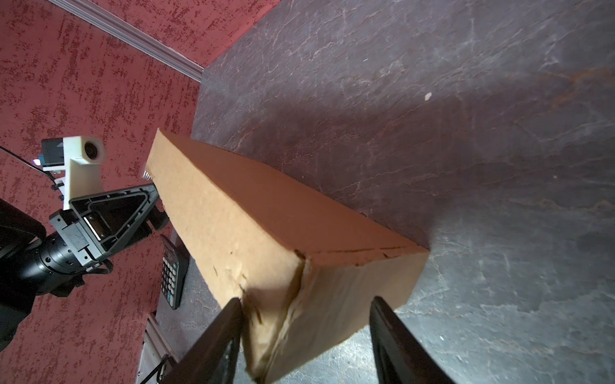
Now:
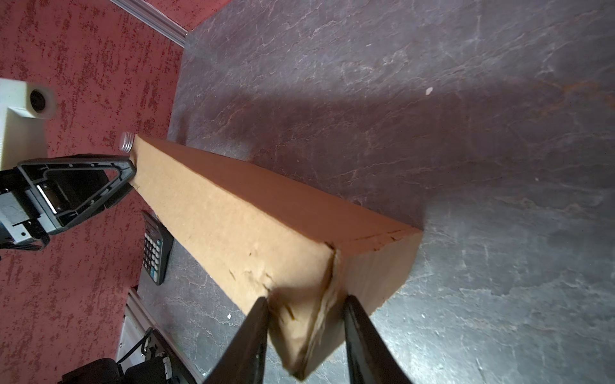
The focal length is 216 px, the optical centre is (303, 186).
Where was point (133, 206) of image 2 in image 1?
[153, 231]
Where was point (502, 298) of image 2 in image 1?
[532, 314]
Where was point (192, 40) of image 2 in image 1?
[207, 75]
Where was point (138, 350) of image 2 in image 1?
[154, 378]
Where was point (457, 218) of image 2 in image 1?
[470, 225]
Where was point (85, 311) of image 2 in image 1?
[106, 337]
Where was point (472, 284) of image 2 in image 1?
[494, 300]
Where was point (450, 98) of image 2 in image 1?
[450, 100]
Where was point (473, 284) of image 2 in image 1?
[495, 300]
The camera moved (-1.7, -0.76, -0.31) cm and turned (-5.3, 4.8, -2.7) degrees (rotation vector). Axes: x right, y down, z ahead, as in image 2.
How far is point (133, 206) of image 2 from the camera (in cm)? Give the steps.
In image 1: (153, 231)
Lens distortion: small
Without the rotation = (153, 231) rotated by (5.3, -4.8, 2.7) degrees = (125, 205)
Disparity in x = 125 - 133 = -8 px, too small to triangulate
Estimated depth ≈ 62.7 cm
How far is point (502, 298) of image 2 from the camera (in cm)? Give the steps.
In image 1: (532, 314)
Lens distortion: small, but non-square pixels can throw off triangulation
Estimated depth ≈ 16.5 cm
